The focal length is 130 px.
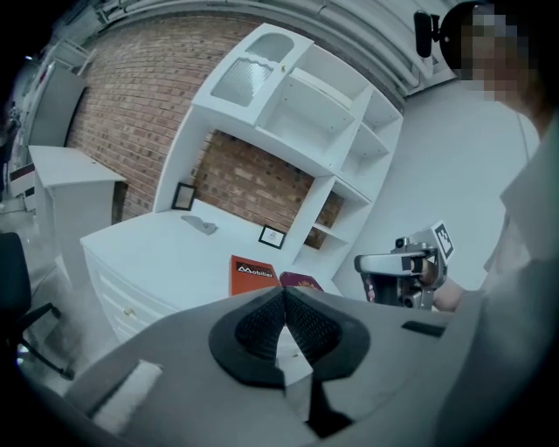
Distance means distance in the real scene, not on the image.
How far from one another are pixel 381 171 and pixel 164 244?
106.7 cm

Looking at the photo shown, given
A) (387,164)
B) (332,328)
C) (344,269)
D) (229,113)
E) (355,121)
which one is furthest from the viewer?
(344,269)

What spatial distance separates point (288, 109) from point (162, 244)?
92.8 cm

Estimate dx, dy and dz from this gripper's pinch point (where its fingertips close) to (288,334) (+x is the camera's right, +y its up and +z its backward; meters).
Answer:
(0.010, -0.243, -0.178)

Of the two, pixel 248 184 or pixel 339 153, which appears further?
pixel 248 184

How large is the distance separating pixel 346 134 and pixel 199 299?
88.5 centimetres

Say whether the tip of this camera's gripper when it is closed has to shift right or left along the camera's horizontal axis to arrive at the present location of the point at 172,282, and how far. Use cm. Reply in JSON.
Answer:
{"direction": "left", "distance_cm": 28.6}

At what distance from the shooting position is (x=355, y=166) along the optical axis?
2.668 feet

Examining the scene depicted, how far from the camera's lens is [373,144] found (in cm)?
60.7

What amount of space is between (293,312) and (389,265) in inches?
4.86

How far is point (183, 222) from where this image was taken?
1.815ft

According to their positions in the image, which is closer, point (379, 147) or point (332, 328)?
point (332, 328)

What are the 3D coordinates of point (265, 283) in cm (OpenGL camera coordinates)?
(-5.4, -19.5, -40.1)

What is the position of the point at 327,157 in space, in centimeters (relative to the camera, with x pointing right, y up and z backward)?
(25.3, 36.7, -67.4)

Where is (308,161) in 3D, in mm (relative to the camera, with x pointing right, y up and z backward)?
(125, 285, -576)

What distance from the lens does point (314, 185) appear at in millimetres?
738

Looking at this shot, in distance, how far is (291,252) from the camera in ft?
2.252

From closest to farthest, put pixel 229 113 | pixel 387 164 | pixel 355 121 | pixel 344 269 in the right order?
pixel 229 113, pixel 355 121, pixel 387 164, pixel 344 269

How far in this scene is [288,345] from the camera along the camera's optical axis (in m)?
0.307

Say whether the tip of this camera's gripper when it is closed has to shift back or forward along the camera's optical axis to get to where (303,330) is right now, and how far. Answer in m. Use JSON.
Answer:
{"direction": "back", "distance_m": 0.030}

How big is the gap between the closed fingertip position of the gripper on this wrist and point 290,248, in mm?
619

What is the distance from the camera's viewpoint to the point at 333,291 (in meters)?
0.608

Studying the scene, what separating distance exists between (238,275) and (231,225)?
17.49 inches

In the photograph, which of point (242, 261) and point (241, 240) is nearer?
point (242, 261)

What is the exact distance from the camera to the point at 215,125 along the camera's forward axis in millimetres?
564

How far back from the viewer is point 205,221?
72.7cm

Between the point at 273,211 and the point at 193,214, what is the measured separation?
0.504 m
